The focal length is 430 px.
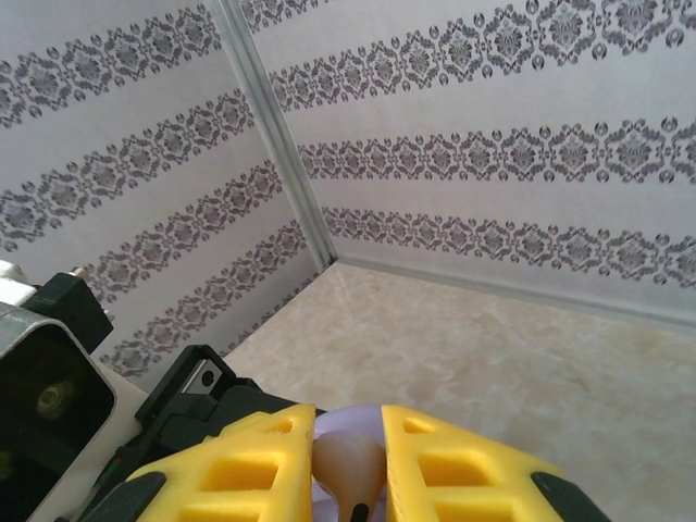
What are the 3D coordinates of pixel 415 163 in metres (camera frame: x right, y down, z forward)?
(0.103, -0.156, 0.654)

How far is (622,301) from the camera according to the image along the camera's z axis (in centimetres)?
55.1

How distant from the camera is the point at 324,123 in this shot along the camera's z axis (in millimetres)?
733

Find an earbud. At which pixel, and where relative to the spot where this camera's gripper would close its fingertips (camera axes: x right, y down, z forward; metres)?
(348, 467), offset (-0.001, 0.006, -0.007)

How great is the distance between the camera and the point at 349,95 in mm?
661

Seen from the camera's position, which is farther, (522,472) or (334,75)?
(334,75)

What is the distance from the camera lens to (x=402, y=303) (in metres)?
0.70

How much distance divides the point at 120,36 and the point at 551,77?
58.7 centimetres

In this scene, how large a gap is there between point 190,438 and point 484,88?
0.52 m

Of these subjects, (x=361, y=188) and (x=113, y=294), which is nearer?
(x=113, y=294)

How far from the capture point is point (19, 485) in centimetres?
9.5

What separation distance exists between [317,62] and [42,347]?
0.67m

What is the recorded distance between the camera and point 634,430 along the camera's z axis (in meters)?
0.41

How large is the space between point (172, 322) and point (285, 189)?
330mm

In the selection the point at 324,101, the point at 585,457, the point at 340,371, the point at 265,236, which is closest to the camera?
the point at 585,457

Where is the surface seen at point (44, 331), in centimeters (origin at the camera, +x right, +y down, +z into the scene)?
(-6.8, 1.5, 9.5)

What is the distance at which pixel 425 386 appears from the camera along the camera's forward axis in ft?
1.78

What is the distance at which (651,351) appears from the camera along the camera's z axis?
1.565ft
